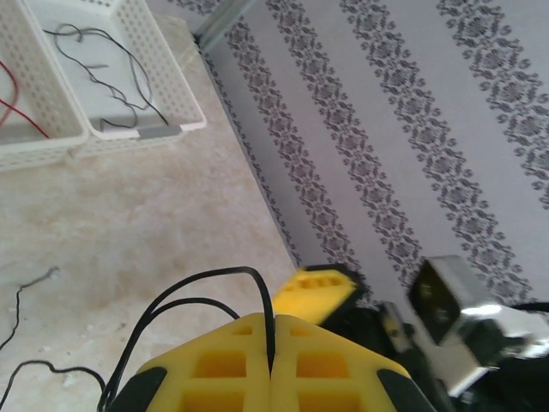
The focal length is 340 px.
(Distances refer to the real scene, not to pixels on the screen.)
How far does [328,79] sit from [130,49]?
1.265 feet

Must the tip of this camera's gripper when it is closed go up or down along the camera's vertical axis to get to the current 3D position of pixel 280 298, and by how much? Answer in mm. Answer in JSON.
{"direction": "down", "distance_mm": 28}

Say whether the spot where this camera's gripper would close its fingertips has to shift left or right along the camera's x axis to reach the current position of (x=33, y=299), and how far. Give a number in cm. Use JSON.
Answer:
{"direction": "left", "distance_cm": 25.9}

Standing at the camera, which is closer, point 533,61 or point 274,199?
point 533,61

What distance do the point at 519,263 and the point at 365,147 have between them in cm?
33.2

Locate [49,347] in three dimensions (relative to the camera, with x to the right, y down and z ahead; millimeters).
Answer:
(-238, 150, 361)

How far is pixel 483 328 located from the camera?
0.583 ft

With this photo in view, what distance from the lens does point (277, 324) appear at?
84mm

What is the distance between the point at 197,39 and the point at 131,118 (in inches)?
15.35

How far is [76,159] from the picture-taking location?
0.465 meters

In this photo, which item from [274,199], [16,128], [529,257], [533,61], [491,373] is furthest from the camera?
[274,199]

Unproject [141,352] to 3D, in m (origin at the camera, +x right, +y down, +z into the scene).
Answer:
(-0.163, 0.183, 0.428)

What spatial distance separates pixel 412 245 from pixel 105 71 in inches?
24.88

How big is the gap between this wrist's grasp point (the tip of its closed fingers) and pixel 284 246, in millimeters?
639

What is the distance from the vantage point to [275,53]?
0.755 meters

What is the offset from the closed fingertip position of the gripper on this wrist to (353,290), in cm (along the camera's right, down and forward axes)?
(6.2, 2.6, 15.4)

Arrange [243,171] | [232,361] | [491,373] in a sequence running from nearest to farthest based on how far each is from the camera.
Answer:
[232,361]
[491,373]
[243,171]

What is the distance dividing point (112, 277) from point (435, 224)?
0.548 meters

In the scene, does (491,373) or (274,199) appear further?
(274,199)

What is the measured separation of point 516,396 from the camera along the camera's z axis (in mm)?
221

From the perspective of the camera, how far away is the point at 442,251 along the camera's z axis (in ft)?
2.043

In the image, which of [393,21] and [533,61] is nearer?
[533,61]

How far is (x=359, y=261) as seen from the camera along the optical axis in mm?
720

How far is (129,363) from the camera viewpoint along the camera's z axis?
0.413 m

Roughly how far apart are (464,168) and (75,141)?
0.594 metres

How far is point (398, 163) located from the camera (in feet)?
2.107

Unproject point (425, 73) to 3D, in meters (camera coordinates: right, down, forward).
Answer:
(0.277, -0.238, 0.589)
